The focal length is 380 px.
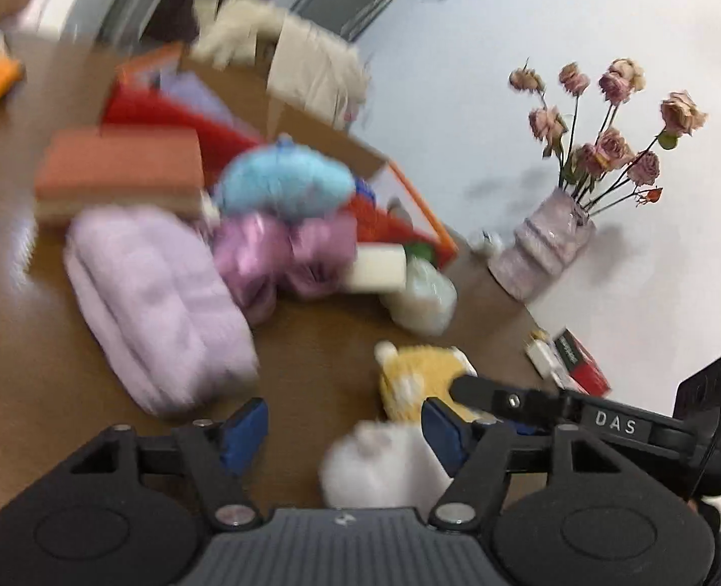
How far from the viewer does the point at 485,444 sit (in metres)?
0.087

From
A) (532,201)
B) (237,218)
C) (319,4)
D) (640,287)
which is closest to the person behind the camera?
(237,218)

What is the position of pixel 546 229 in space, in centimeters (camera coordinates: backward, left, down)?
(-68.2, -37.3, -13.1)

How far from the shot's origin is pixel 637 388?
542 mm

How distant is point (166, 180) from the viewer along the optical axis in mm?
172

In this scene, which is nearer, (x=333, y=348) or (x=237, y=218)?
(x=237, y=218)

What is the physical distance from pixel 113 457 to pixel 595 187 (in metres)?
0.831

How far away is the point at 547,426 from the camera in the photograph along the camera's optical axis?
0.155m

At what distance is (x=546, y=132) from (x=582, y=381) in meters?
0.456

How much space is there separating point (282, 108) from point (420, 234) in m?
0.258

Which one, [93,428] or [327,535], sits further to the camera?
[93,428]

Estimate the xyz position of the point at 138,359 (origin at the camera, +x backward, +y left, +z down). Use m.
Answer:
(-0.126, 0.086, 0.025)

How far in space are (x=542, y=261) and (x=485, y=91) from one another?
79.0 centimetres

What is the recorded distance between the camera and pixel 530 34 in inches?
40.26

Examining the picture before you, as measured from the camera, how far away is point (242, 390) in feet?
0.578

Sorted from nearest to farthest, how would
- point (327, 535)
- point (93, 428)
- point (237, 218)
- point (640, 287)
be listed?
point (327, 535), point (93, 428), point (237, 218), point (640, 287)

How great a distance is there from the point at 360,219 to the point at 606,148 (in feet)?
1.758

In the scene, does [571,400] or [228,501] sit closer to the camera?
[228,501]

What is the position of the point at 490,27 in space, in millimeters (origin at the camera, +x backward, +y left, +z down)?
(-1219, -551, -1114)

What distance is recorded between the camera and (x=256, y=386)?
18.5 centimetres

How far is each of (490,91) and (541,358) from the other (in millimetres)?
1017

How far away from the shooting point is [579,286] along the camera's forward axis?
2.330 feet

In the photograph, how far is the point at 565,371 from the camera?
1.811ft
